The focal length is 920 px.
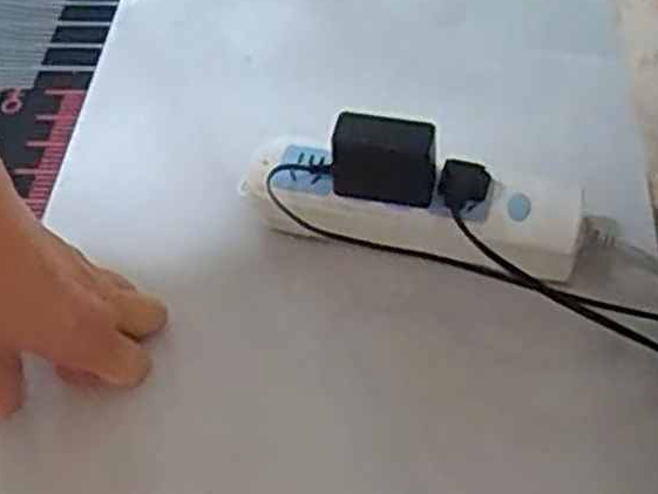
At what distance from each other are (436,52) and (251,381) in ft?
0.924

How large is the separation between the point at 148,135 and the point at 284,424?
0.244 meters

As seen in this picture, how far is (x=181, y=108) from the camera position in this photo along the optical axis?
613 millimetres

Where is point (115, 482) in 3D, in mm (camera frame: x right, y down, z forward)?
(-106, 118, 462)

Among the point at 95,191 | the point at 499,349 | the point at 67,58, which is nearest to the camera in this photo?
the point at 499,349

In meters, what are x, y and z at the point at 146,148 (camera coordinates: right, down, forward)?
(-0.121, -0.065, 0.625)

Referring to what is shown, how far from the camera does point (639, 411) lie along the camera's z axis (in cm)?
46.3

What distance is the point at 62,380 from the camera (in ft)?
1.563

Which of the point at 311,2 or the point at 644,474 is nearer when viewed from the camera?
the point at 644,474

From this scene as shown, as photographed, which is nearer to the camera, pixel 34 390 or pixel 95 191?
pixel 34 390

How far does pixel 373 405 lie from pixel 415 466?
0.142 ft

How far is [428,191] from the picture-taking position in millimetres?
510

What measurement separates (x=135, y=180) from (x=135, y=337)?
17.2 cm

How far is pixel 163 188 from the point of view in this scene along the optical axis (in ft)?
2.004

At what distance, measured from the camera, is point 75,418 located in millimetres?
475

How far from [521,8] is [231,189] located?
26.3 centimetres

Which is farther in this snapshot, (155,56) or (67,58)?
(67,58)

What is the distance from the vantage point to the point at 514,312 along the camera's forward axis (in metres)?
0.482

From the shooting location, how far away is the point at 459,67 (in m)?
0.633

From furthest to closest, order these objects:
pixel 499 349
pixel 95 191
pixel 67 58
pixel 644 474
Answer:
pixel 67 58, pixel 95 191, pixel 499 349, pixel 644 474

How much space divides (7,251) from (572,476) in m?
0.286

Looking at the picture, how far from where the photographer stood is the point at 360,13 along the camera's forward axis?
672mm

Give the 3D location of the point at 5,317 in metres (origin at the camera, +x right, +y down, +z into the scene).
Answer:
(-0.149, 0.033, 0.436)
